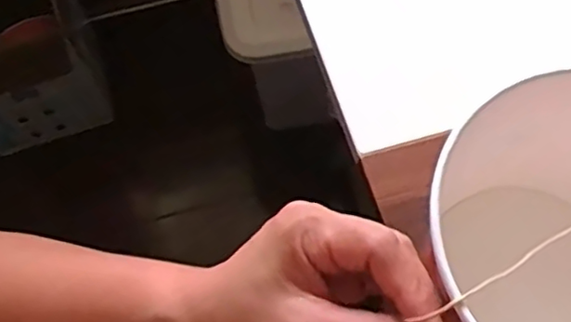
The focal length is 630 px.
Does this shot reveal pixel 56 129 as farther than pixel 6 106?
Yes

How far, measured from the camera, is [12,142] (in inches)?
45.93

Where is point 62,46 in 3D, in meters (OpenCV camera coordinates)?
(-0.367, -0.188, 1.025)

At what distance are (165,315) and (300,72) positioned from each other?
984mm

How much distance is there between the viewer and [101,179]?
1485mm

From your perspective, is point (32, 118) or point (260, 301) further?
point (32, 118)

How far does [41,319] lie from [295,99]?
0.973m

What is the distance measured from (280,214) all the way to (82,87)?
0.910 m

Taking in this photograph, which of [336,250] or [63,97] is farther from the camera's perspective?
[63,97]

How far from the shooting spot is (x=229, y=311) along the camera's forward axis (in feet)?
0.934

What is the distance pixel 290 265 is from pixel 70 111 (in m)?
0.977

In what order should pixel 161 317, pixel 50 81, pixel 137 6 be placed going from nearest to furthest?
pixel 161 317, pixel 50 81, pixel 137 6

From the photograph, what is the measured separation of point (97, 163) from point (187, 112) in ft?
0.787

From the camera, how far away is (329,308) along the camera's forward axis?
27.4cm

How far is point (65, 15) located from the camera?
126.7 cm

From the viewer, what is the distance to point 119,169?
147.1 cm

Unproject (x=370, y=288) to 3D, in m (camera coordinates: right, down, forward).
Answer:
(0.042, 0.062, 0.312)

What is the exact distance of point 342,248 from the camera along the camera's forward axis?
272 mm

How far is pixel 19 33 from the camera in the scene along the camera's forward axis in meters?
1.013

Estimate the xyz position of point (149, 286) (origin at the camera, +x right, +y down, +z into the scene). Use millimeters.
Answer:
(-68, 63, 321)

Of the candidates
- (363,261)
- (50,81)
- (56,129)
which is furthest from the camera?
(56,129)

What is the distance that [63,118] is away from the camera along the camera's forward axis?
3.832ft

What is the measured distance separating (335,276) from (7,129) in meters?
0.991
